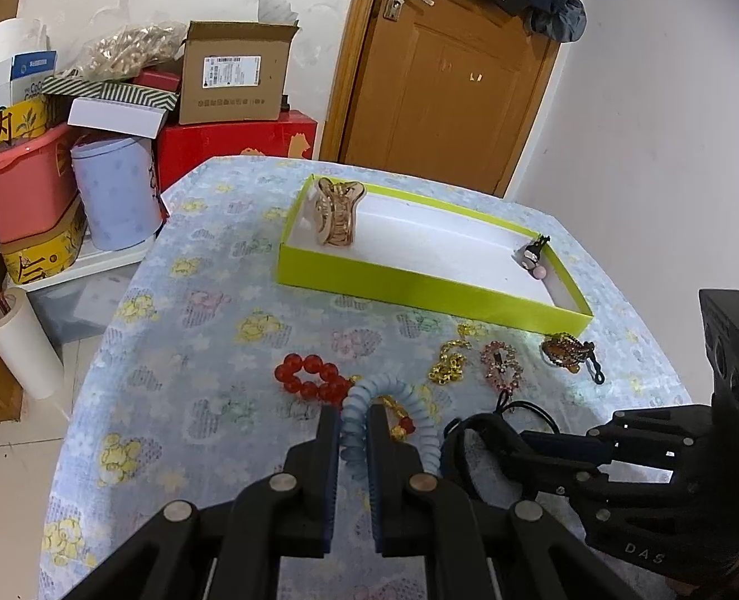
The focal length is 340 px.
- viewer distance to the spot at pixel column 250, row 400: 17.0 centimeters.
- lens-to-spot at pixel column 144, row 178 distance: 58.9 centimeters.
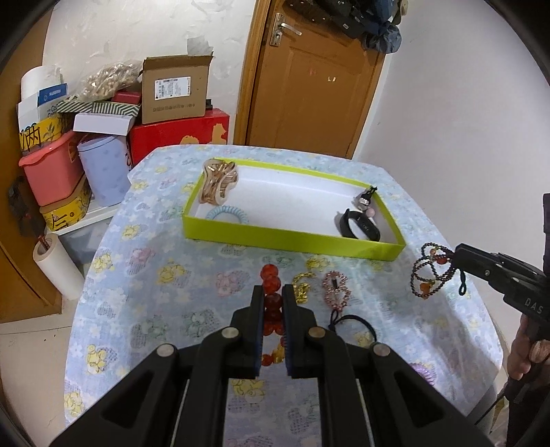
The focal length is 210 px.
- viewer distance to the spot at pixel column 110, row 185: 55.8 centimeters.
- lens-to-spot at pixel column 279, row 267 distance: 22.2 centimeters.
